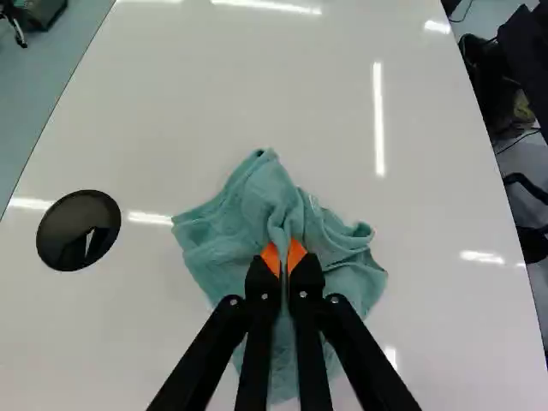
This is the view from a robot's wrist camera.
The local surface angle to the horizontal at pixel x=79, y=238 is 1°.
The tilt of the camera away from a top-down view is 20°.
